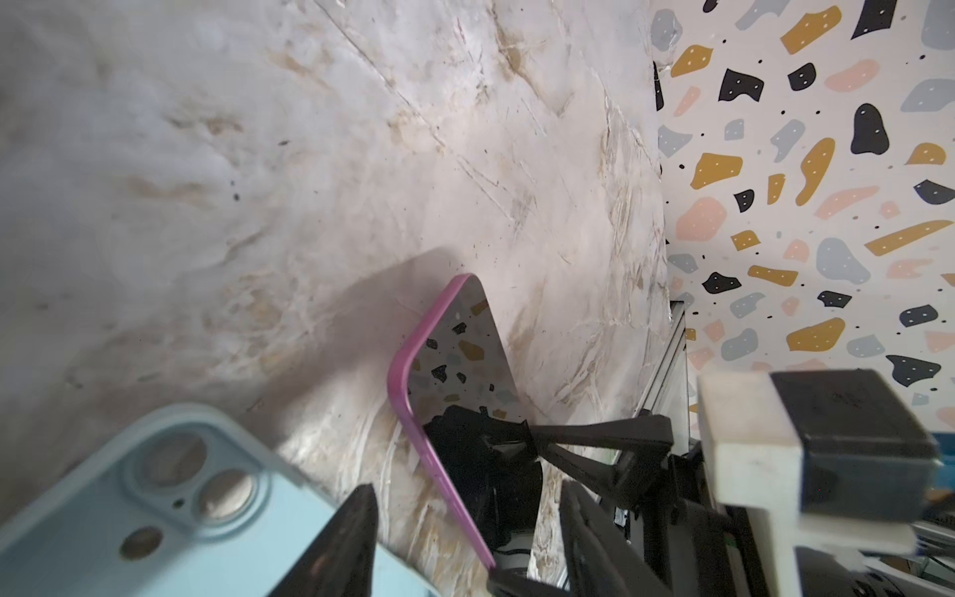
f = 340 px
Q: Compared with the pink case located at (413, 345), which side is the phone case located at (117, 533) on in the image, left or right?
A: left
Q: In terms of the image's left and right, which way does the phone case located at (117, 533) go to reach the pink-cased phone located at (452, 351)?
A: right
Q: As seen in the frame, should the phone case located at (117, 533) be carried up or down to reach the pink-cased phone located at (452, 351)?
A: up
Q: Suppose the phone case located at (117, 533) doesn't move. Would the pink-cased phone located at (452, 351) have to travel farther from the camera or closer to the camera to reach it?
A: closer
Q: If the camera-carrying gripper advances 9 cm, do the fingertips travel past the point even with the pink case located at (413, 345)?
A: yes
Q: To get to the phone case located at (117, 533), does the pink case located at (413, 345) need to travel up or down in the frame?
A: down
